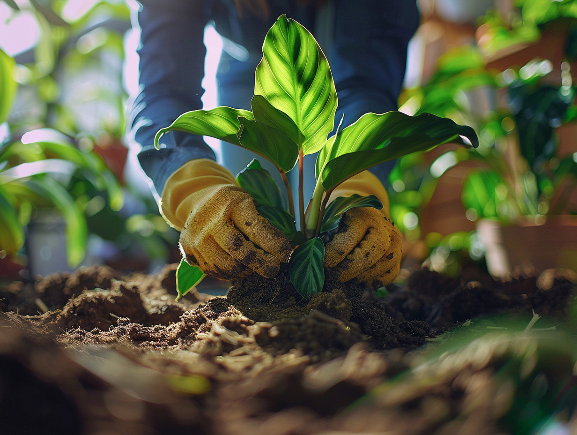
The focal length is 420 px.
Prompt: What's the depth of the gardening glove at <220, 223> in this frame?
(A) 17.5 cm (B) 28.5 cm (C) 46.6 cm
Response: (C) 46.6 cm

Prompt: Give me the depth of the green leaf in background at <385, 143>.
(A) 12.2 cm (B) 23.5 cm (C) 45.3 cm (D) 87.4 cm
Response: (C) 45.3 cm

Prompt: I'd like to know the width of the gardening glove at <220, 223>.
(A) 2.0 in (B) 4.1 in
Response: (B) 4.1 in

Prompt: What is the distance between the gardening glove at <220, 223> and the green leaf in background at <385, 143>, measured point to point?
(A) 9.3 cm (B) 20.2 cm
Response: (B) 20.2 cm

